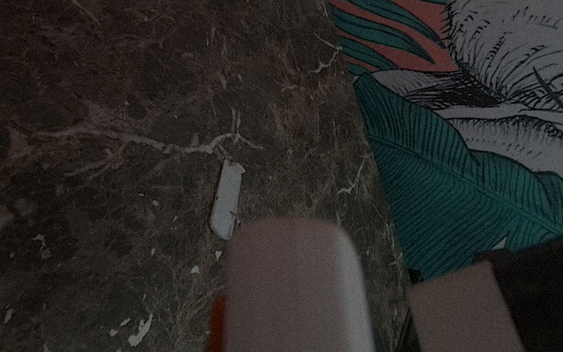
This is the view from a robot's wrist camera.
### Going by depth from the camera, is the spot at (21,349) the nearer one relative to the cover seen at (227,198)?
yes

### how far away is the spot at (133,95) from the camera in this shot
about 28.4 centimeters

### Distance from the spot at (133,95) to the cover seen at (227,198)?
about 11.1 centimeters

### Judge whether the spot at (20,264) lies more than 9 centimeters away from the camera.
yes

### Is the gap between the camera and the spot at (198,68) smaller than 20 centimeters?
no

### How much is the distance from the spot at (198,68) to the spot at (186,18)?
about 4.2 centimeters

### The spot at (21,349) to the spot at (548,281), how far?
about 21.1 centimeters

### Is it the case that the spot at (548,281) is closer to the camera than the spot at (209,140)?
yes

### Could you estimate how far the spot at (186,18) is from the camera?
about 35.2 centimeters

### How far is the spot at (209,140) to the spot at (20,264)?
about 17.2 centimeters

